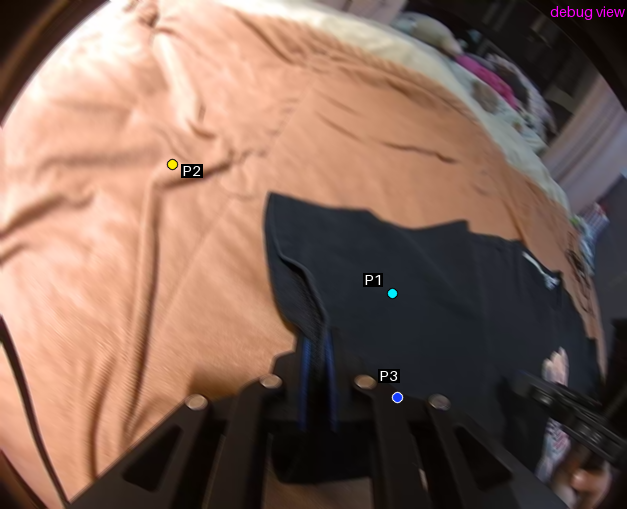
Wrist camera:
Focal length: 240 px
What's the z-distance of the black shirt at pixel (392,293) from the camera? 15.3 centimeters
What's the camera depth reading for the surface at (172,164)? 16.0 centimeters
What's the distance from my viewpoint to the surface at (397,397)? 6.7 centimeters
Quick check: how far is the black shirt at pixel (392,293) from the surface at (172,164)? 19.8 centimeters
